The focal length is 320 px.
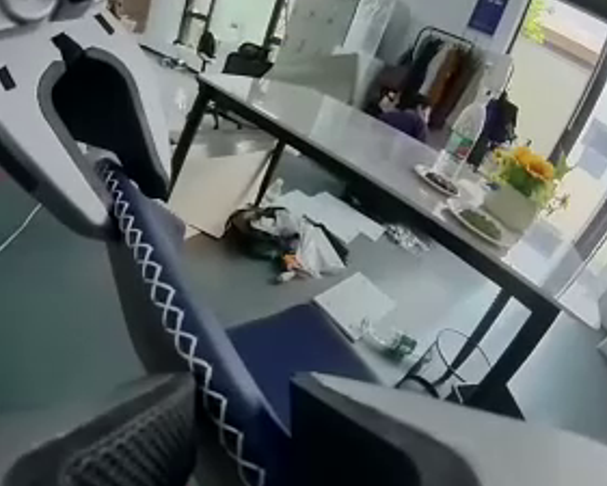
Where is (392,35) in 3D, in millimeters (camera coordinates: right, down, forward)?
(1049, -2253, 3201)

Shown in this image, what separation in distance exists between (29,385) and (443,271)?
2.148 m

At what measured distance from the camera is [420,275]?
1899mm

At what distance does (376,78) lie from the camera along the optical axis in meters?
3.280

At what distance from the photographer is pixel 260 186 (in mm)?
1649

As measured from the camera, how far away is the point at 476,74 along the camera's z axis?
2750 millimetres

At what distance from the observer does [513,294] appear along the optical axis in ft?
1.834

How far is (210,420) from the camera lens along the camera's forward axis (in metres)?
0.097

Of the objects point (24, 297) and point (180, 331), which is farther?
point (24, 297)

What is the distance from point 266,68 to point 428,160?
2.633 m

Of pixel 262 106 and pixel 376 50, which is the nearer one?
pixel 262 106

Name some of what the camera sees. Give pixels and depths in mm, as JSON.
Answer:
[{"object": "backrest", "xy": [184, 329], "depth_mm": 107}]

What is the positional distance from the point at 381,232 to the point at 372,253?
0.307 m

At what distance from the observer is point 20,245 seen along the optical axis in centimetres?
93.5

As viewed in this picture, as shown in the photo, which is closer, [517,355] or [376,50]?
[517,355]

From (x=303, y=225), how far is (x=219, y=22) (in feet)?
17.331

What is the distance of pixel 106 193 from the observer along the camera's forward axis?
142mm

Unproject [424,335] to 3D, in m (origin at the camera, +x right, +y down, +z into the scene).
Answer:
(0.564, 0.429, 1.485)
